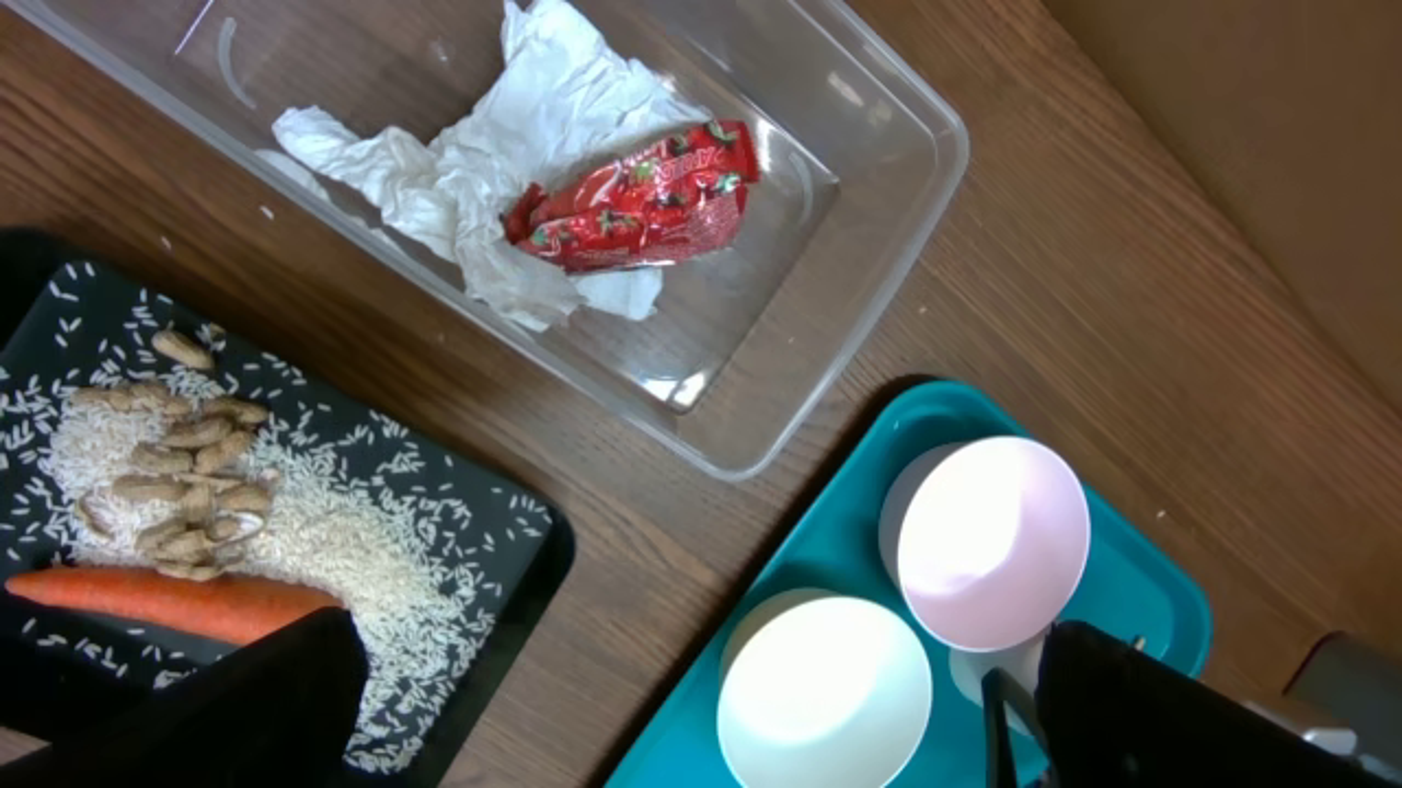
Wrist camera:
Prompt: Approaching the red wrapper to sweep it apart from the carrot: come at it from the left or right, in camera terms?
Response: left

Prompt: From the camera, which is not to the left of the other, the carrot or the red wrapper?
Response: the red wrapper

Prompt: Were the teal tray @ column 1135, row 598 exchanged with an item placed at the very middle of the picture, in which direction, left or right, would the teal tray @ column 1135, row 598 be carried?
Response: left

